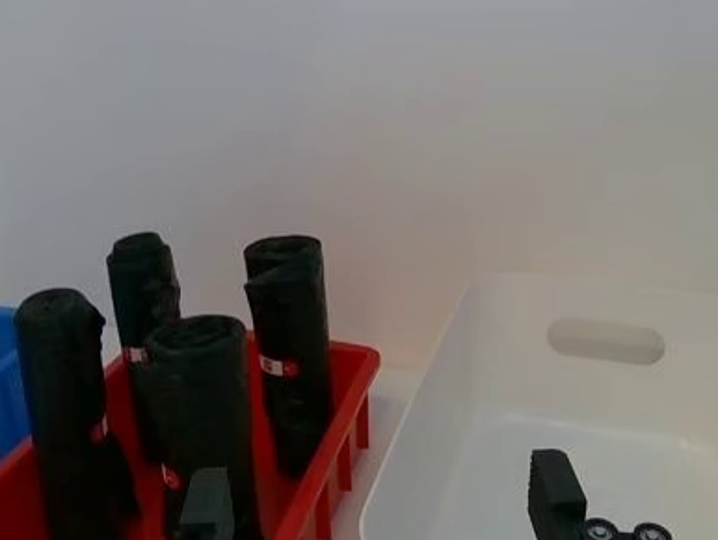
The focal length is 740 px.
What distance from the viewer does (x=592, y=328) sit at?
1.672 feet

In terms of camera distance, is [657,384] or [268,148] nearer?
[657,384]

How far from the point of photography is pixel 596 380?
0.519m

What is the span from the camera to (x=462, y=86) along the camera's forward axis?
51.7cm

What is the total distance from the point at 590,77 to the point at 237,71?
26.1 centimetres

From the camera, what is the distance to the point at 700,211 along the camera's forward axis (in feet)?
1.647

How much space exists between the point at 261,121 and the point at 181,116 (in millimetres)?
70

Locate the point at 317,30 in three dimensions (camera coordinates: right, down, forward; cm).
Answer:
(-3.0, -17.5, 53.2)

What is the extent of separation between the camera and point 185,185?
24.22 inches

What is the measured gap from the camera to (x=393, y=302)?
0.603 meters

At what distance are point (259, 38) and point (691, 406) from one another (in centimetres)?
40.6

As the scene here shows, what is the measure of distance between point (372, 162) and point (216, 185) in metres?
0.137

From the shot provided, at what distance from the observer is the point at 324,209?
58.6 centimetres

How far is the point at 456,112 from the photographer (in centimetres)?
52.5

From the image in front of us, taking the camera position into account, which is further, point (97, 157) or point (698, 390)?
point (97, 157)

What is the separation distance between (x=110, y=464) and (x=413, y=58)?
13.08 inches

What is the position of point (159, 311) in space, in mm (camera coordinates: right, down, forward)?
(-123, 26, 455)

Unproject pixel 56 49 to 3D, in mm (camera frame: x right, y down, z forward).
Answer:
(-249, -182, 599)

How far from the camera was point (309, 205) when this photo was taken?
58.8 centimetres

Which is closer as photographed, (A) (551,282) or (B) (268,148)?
(A) (551,282)

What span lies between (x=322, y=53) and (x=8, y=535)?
37.1 centimetres

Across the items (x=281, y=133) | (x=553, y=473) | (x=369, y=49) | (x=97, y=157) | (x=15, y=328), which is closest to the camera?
(x=553, y=473)

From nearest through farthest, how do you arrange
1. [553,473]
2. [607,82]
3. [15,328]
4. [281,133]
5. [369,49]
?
[553,473] < [15,328] < [607,82] < [369,49] < [281,133]
